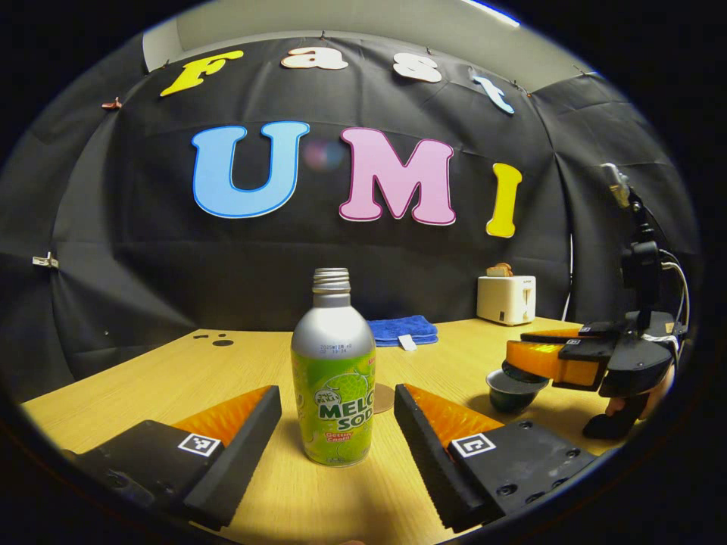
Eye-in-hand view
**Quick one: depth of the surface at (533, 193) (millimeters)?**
694 mm

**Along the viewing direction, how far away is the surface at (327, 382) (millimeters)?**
148 mm

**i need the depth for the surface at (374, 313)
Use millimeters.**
658 mm

